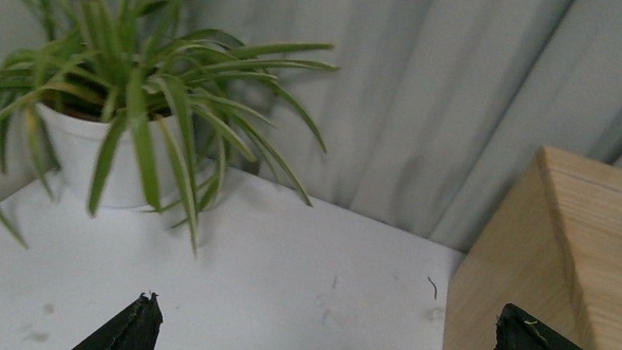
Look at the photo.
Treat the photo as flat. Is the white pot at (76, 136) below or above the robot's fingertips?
Above.
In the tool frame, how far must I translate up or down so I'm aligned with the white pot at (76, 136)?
Down by 0.081 m.
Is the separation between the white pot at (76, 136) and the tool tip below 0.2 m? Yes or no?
No.
